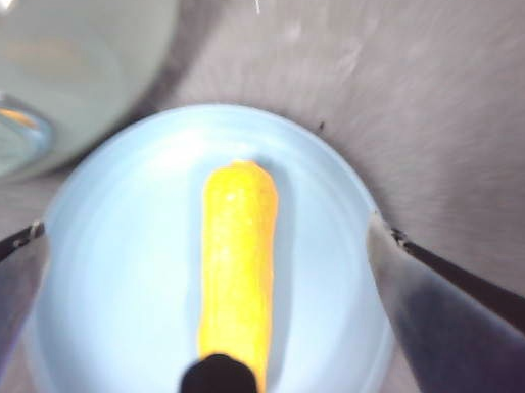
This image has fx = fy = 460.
The lateral move that lines the hand up with the plate at pixel (x=113, y=322) is 56 millimetres left.
For the fingertips to be even with the plate at pixel (x=113, y=322), the arm must advance 97 millimetres.
From the hand camera's perspective, the plate at pixel (x=113, y=322) is offset from the gripper centerline by 119 millimetres down.
